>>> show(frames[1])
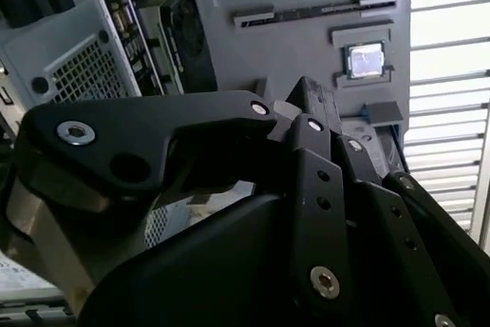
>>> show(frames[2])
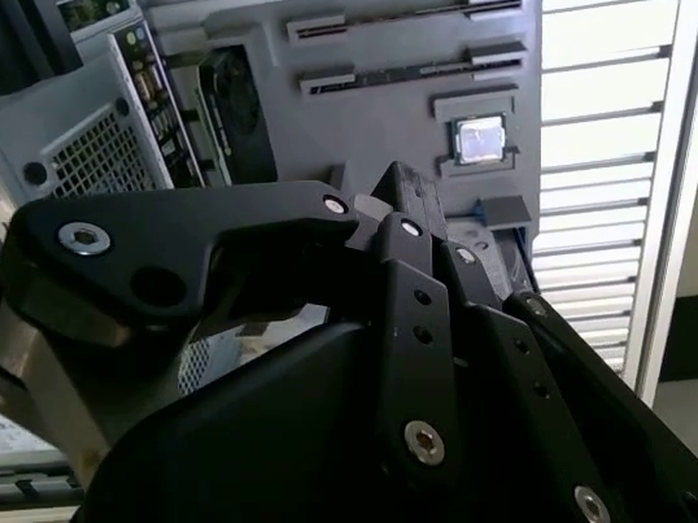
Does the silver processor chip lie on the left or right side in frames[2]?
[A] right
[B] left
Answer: A
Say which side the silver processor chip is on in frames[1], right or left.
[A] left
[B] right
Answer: B
